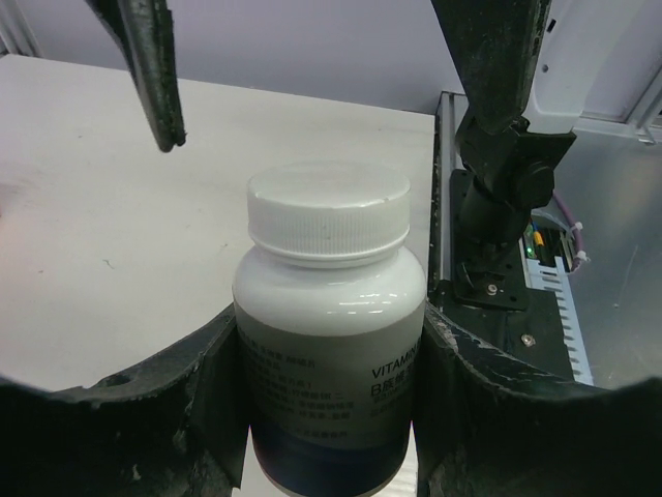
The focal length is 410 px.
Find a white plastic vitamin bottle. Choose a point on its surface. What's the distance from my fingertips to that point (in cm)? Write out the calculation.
Where the fingertips would meet: pixel (330, 300), depth ≈ 14.9 cm
White plastic vitamin bottle: pixel (329, 287), depth ≈ 8.3 cm
Ahead = object depth - fingertip depth = 8.3 - 14.9 = -6.6 cm
Right of the fingertips ≈ 0.1 cm
Down from the fingertips ≈ -1.1 cm
Distance = √(ahead² + right² + down²) = √((-6.6)² + 0.1² + (-1.1)²) = 6.7 cm
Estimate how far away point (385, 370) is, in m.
0.090
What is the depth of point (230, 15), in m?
0.610
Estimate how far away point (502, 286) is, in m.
0.382
